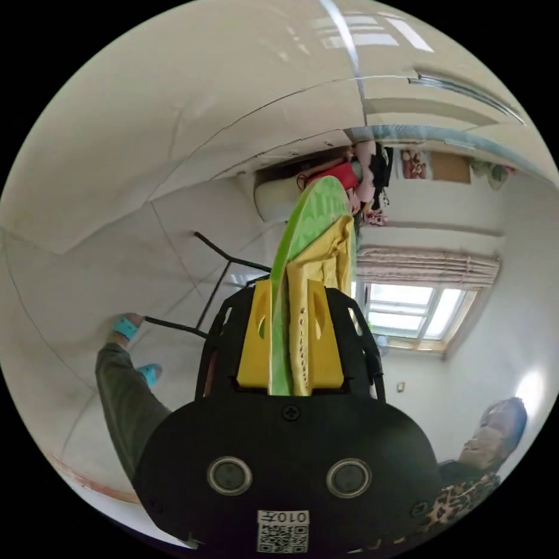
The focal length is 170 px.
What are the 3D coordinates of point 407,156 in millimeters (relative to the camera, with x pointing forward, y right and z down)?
(1333, 1525, -1505)

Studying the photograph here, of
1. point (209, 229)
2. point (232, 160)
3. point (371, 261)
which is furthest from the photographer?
point (371, 261)

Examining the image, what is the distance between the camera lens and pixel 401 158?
139.5 centimetres

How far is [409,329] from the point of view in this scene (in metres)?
2.98

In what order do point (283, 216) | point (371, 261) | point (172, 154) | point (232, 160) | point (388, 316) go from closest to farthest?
point (172, 154), point (232, 160), point (283, 216), point (371, 261), point (388, 316)

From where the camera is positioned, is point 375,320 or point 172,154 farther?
point 375,320

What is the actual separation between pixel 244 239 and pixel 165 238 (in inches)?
26.19

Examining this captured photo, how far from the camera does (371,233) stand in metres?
2.03

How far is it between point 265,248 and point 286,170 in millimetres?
869

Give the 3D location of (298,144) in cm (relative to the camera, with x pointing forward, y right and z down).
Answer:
(65.1, 8.6, -64.5)

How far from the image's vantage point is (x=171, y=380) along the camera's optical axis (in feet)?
2.74

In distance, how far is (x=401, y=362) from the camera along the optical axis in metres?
2.87

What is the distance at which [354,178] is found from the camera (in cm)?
96.2

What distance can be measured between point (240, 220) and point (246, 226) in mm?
83

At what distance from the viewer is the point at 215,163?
1.899 feet

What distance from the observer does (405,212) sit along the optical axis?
1.73 metres

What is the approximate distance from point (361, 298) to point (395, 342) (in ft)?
5.60

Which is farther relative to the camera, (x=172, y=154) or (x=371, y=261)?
(x=371, y=261)

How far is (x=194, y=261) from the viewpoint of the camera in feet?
3.16

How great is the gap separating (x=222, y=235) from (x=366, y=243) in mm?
1914

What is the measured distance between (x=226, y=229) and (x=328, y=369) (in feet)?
4.03

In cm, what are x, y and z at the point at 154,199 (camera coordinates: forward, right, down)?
(65.9, -63.7, -41.2)

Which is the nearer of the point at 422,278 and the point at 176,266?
the point at 176,266
